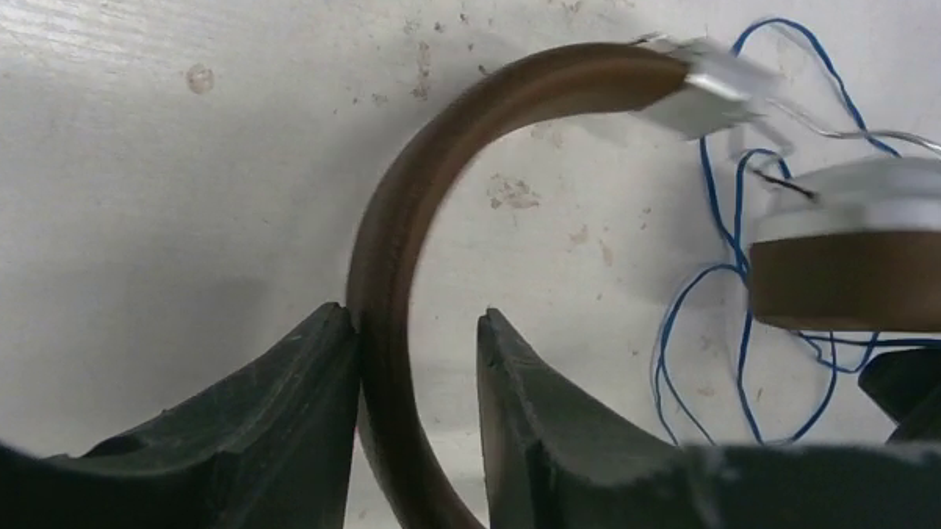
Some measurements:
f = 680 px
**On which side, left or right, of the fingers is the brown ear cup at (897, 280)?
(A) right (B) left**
(A)

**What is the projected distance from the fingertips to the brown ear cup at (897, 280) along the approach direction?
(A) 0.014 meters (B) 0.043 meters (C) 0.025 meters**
(C)

